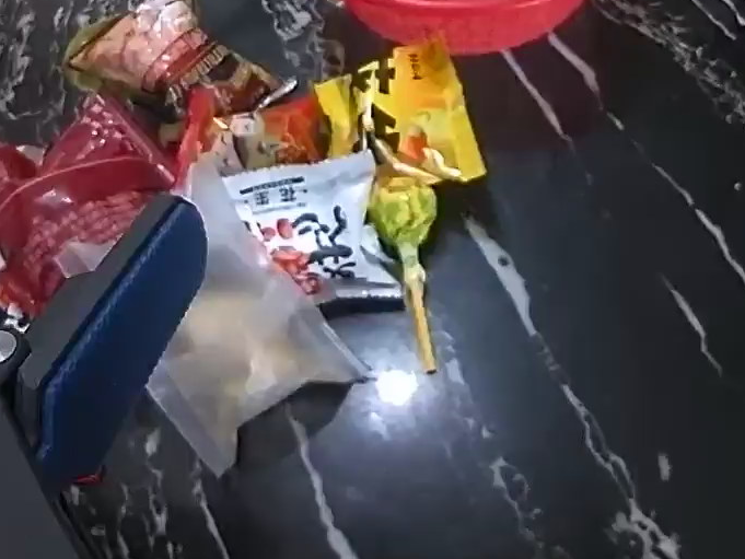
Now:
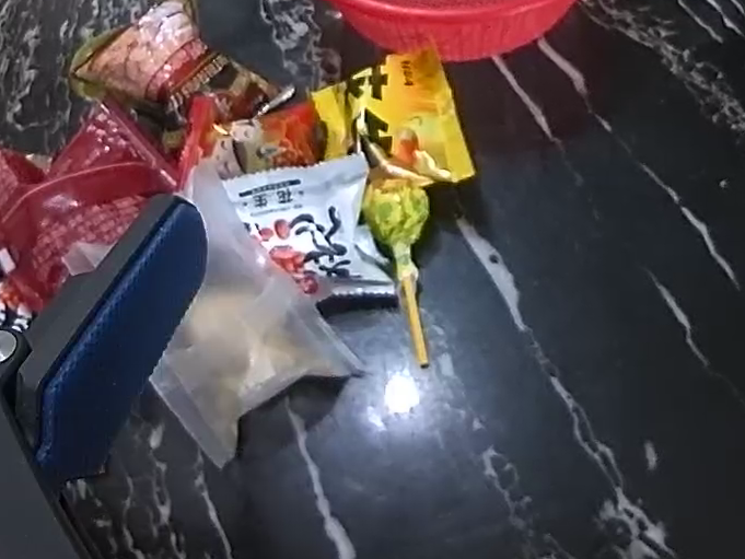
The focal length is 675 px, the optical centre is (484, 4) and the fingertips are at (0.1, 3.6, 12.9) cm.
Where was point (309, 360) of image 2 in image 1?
[311, 366]
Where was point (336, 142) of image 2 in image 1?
[341, 138]
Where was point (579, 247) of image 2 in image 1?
[589, 250]
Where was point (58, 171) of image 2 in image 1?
[51, 165]
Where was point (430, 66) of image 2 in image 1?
[438, 59]
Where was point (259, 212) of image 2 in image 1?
[261, 211]
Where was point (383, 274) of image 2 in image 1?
[389, 276]
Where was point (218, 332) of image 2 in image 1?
[217, 338]
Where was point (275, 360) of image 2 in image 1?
[276, 366]
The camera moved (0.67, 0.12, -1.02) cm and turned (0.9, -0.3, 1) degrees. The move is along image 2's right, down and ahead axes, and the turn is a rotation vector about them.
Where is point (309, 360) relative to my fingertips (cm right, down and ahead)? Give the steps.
Same point in image 1: (311, 366)
Lens distortion: large, but it has little effect on this depth
With the camera's turn undone = (311, 366) rotated by (-0.9, 0.3, -1) degrees = (320, 382)
Shift in y = 382 - 360 = 22 px
Pixels from centre = 382 - 4 = 378 px
Depth = (focal length * move down - pixels from centre * move ahead) / shift = (675 * 0.12 - 378 * (-1.02)) / 22 = (81 - (-385.56)) / 22 = 466.56 / 22 = 21.2 cm
Right of the camera: about -6.3 cm
Down from the camera: about 12.7 cm
Offset = (right, down, depth) - fingertips = (-6.3, 12.7, 21.2) - (0.1, 3.6, 12.9) = (-6.4, 9.1, 8.3) cm
Between the fingers? no
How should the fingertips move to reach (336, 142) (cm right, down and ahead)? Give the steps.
Same point in image 1: (341, 138)
Lens distortion: too large to triangulate
Estimated depth: about 28.7 cm
Right of the camera: about -6.5 cm
Down from the camera: about 6.1 cm
Offset = (right, down, depth) - fingertips = (-6.5, 6.1, 28.7) - (0.1, 3.6, 12.9) = (-6.6, 2.5, 15.8) cm
Between the fingers? no
